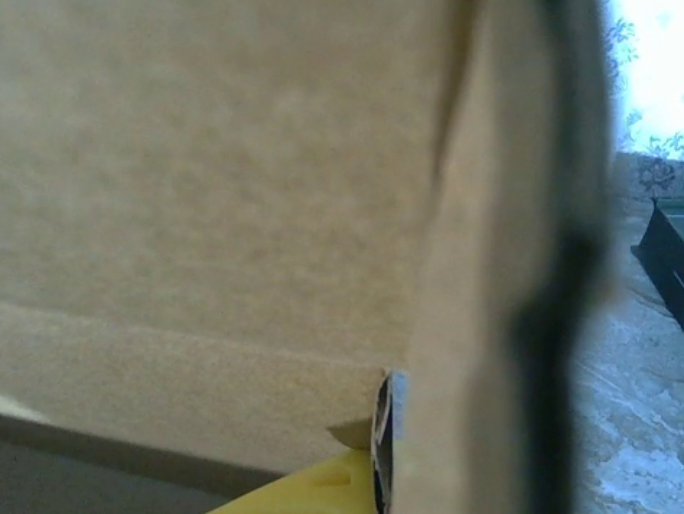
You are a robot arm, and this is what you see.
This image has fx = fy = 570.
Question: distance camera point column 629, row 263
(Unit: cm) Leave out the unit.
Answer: 34.8

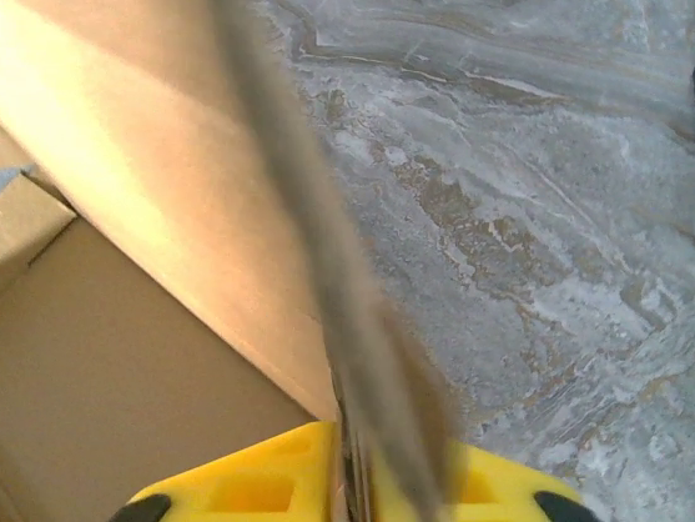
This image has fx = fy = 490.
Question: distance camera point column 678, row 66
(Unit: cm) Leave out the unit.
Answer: 29.4

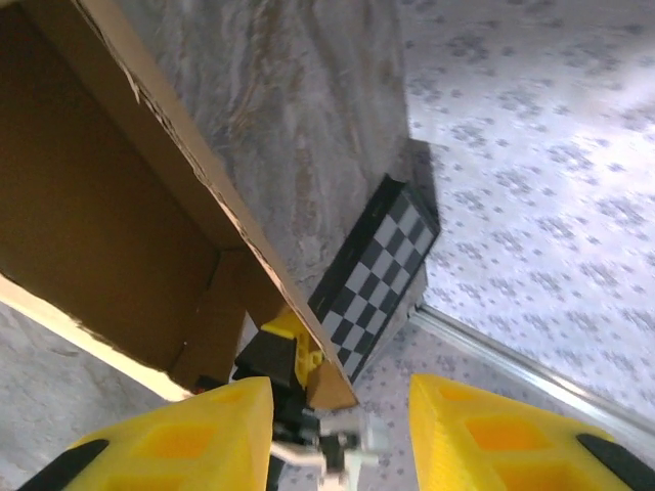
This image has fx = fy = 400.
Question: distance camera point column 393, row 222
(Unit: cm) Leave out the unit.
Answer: 59.3

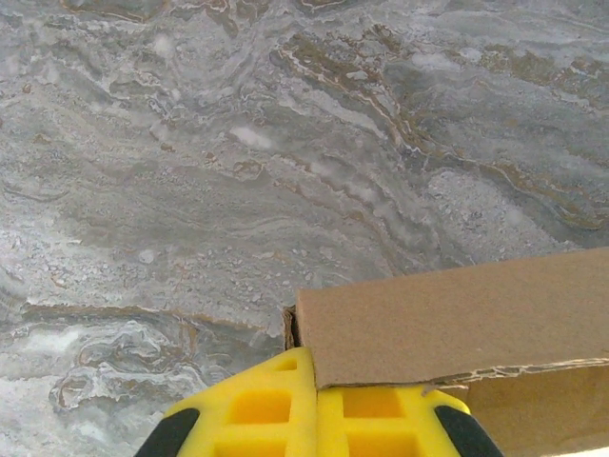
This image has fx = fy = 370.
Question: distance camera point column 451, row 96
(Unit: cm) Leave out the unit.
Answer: 28.9

